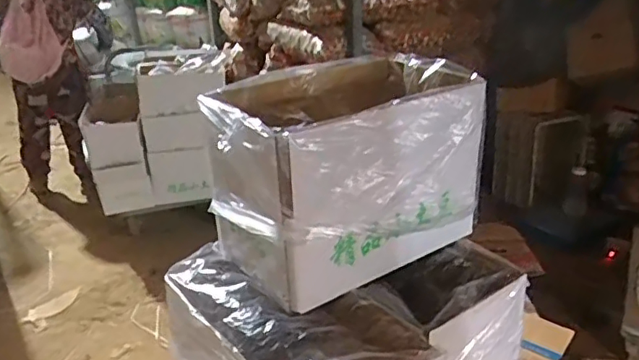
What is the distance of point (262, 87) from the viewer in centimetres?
100.5

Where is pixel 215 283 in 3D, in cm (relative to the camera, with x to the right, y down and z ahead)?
(-17.0, 16.7, 91.6)

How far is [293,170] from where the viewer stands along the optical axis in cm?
78.4

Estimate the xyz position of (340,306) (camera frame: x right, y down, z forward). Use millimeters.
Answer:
(34, 200, 895)

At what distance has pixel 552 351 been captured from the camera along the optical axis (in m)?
1.815

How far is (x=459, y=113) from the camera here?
0.951m

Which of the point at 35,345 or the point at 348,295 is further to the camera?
the point at 35,345

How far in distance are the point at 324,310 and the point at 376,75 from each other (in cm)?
44.2

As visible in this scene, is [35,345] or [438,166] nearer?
[438,166]

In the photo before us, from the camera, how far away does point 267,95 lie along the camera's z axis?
1.012 m

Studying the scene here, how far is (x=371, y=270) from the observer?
0.938m

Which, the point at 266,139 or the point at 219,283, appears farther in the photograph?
the point at 219,283

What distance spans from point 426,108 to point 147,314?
2.028 metres

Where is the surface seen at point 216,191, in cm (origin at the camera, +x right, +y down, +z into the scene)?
(-17.8, 2.1, 97.1)

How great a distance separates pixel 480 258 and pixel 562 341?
1046 millimetres

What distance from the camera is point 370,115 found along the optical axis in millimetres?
823

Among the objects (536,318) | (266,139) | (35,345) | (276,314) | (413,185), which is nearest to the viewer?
(266,139)

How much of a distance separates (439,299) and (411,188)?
0.254 metres

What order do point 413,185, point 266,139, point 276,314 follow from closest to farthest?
1. point 266,139
2. point 276,314
3. point 413,185

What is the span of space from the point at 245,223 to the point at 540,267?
1.737 metres

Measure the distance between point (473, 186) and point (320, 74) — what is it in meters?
0.349

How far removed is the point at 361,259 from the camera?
917 mm

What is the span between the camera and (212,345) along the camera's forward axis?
80.6 cm
